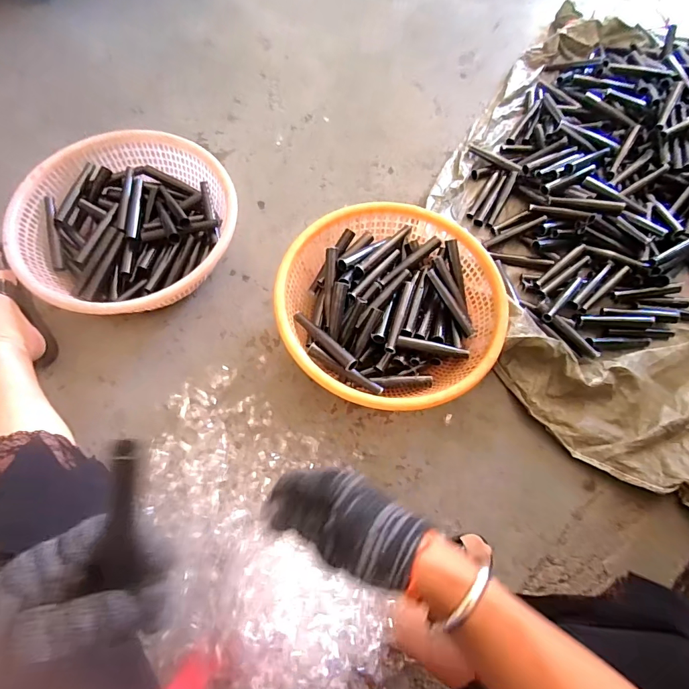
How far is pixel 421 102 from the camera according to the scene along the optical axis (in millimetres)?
1081

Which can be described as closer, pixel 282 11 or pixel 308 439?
pixel 308 439

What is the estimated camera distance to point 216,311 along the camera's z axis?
83.4cm

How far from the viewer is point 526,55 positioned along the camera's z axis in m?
1.137

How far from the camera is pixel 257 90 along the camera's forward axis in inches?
41.71

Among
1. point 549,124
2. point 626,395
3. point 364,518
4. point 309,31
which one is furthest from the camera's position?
point 309,31

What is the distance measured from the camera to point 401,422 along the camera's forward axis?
2.491 ft

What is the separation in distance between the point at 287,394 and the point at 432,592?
546mm

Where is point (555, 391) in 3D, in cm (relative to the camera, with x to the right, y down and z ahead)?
(40.7, 9.0, 79.0)

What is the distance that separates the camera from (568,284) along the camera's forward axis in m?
0.848

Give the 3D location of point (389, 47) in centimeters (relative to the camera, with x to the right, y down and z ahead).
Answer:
(12.6, -83.5, 115.7)

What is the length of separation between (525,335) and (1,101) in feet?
4.365

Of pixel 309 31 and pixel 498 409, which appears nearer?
pixel 498 409

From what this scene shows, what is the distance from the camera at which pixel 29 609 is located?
0.705 ft

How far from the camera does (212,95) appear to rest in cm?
104.6

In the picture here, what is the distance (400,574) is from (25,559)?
0.706ft

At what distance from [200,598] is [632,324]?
36.14 inches

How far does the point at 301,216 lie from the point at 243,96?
1.325 feet

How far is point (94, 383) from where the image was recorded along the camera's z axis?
764 millimetres

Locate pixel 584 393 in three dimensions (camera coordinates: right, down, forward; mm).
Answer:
(451, 91, 771)

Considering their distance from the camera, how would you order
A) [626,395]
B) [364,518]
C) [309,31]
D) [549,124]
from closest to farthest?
[364,518], [626,395], [549,124], [309,31]

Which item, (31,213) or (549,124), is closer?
(31,213)

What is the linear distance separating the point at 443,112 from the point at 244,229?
613 millimetres
